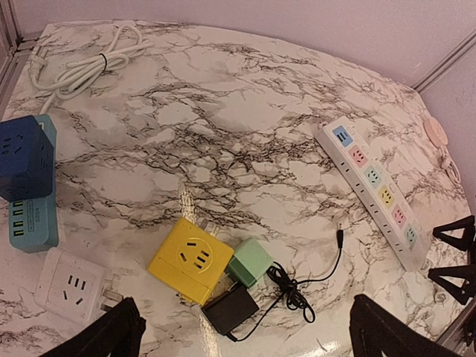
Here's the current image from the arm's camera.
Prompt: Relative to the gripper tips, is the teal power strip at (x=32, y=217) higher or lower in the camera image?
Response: Higher.

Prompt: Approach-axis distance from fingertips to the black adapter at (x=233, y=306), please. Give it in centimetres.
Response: Roughly 9.8 cm.

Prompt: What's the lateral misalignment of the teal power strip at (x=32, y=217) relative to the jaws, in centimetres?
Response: 21.2 cm left.

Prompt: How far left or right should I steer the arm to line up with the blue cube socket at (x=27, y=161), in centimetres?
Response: 18.0 cm left.

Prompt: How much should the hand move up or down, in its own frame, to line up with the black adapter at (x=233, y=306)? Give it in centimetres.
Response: 12.3 cm down.

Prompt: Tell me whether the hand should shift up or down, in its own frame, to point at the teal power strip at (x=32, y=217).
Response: Down.

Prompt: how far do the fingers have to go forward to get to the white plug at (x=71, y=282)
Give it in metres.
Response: Roughly 0.052 m.

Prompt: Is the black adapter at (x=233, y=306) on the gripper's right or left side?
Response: Left.

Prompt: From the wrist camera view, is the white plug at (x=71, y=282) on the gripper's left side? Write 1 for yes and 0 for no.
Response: 1

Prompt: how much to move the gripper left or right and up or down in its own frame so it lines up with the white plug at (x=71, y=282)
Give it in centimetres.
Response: 14.3 cm left and 5.6 cm down.

